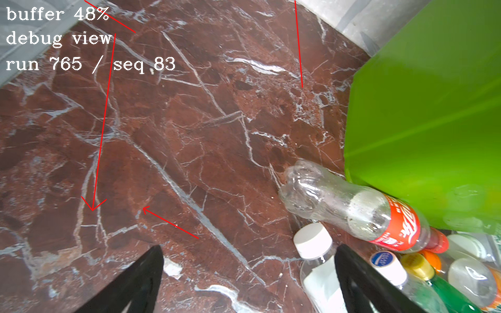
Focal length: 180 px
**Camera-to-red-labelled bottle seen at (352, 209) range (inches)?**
The red-labelled bottle seen at (352, 209) is at a depth of 8.0 in.

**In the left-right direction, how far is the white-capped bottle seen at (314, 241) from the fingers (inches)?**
The side-to-side move that centers the gripper on the white-capped bottle seen at (314, 241) is 2.8 in to the right.

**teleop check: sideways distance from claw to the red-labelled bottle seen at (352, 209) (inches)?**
The left-right offset of the red-labelled bottle seen at (352, 209) with respect to the end effector is 4.7 in to the right.

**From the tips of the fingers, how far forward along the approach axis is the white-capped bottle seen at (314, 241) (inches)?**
The fingertips would draw level with the white-capped bottle seen at (314, 241) after a forward move of 2.7 in.

